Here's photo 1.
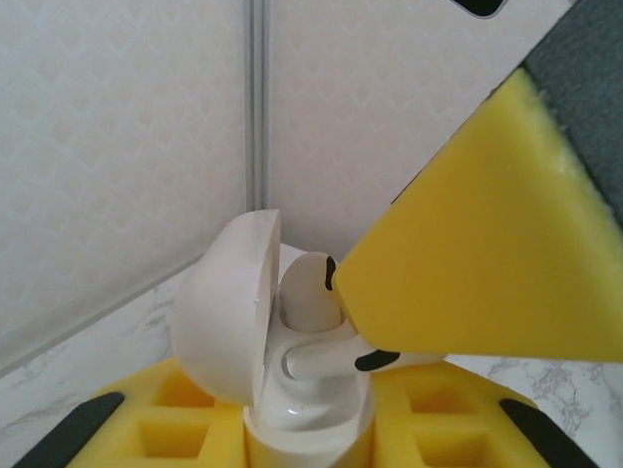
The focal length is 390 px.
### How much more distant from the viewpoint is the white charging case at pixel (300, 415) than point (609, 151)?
Roughly 0.020 meters farther from the camera.

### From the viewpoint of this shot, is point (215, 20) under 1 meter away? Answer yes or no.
Yes

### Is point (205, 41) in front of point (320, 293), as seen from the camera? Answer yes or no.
No

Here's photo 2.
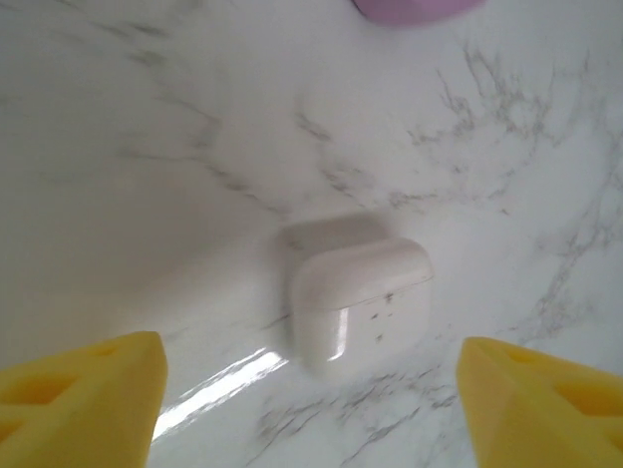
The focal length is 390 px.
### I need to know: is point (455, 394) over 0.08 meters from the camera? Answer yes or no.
Yes

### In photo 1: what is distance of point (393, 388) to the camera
0.063 meters, roughly.

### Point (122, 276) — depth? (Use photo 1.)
It's roughly 0.616 meters from the lens.

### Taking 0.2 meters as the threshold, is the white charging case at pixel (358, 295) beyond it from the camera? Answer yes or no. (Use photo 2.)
No

